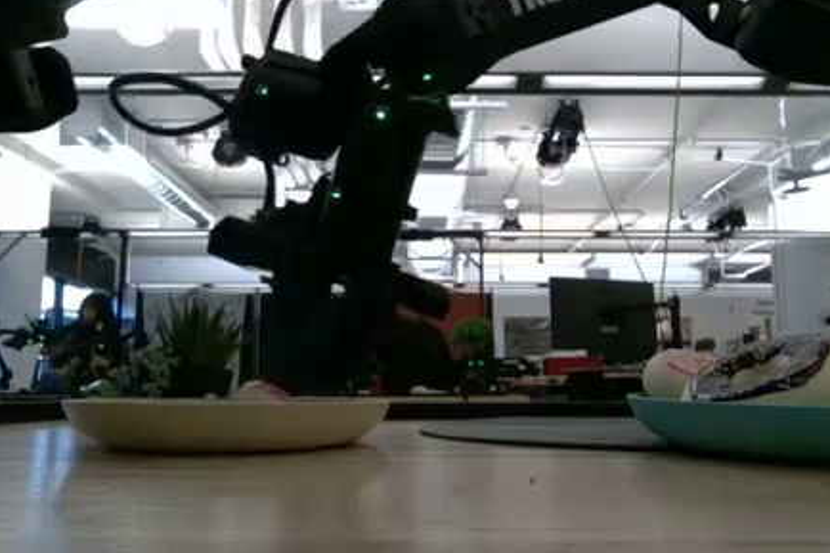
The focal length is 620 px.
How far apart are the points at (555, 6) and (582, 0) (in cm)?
1.8
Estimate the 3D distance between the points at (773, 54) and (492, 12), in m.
0.194
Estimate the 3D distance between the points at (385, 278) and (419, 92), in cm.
13.6
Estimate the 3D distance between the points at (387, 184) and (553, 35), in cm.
16.5
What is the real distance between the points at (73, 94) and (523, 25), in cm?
29.4
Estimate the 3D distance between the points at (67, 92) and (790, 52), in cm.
46.8
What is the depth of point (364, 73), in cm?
42.5
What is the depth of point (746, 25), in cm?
42.6
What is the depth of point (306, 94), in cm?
42.0
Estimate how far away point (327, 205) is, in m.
0.422
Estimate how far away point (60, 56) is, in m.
0.378
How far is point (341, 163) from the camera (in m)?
0.421
